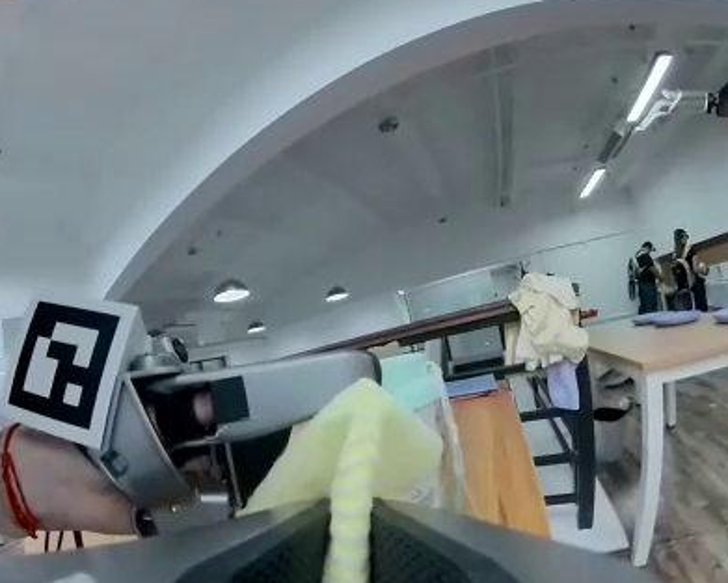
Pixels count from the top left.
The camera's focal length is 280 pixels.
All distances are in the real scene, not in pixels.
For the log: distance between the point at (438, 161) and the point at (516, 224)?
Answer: 238.4cm.
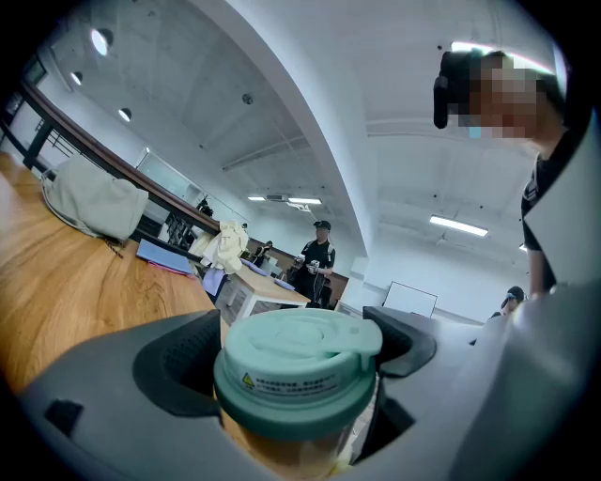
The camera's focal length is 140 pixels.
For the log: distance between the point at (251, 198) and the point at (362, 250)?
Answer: 447.1cm.
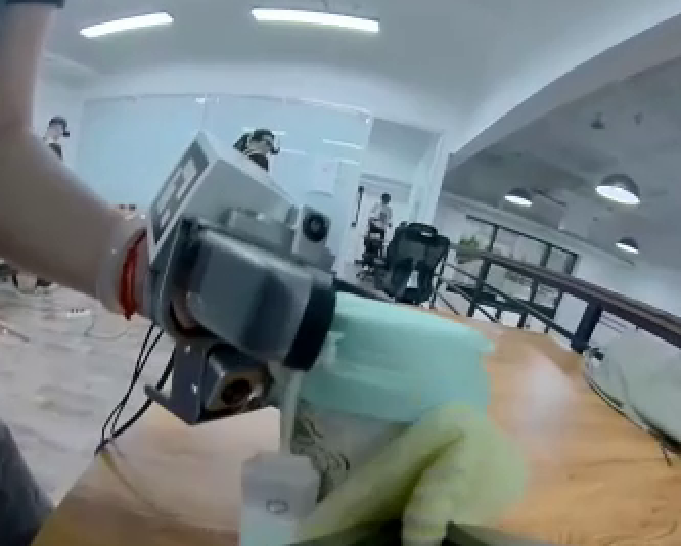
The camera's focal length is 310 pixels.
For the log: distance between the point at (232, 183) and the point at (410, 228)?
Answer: 278.9cm.
